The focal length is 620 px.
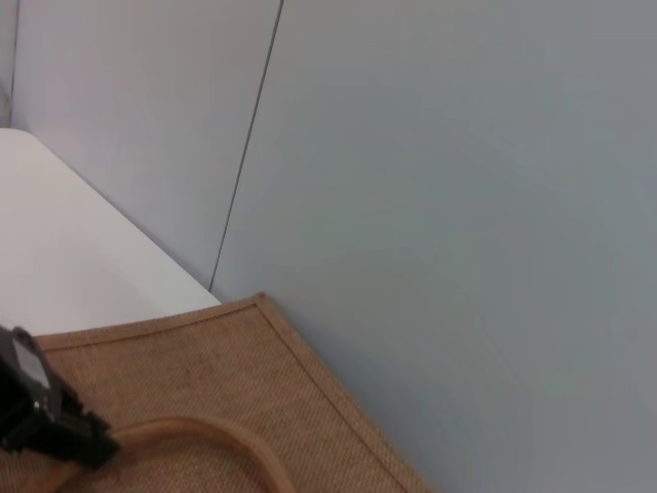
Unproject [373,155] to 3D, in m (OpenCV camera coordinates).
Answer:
(0.027, -0.063, 0.427)

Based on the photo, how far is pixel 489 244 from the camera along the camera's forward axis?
0.376 meters

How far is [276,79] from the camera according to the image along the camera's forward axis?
0.481m

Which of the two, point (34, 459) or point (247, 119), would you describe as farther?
point (247, 119)

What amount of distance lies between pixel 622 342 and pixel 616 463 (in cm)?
6.9

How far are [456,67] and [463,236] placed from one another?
0.102 meters

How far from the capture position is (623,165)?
31.8 centimetres

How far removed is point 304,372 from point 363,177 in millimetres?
150

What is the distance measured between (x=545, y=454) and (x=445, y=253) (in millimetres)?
134

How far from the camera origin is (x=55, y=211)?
2.101 ft

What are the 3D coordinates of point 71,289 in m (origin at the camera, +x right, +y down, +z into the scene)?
(-0.222, 0.036, 0.530)

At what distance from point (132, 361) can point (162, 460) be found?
3.69 inches

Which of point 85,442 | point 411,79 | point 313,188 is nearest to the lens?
point 85,442

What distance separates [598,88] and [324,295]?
24.5 centimetres

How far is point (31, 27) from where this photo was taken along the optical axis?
0.751 meters

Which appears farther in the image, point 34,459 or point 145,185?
point 145,185

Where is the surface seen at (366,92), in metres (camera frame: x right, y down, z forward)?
(0.022, -0.105, 0.422)

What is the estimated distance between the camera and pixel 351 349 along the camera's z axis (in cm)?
47.0

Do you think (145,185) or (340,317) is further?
(145,185)

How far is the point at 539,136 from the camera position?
1.130ft

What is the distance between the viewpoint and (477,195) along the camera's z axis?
377 millimetres

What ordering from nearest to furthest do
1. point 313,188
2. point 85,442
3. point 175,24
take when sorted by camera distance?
point 85,442
point 313,188
point 175,24

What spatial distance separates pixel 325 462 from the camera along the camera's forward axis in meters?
0.390
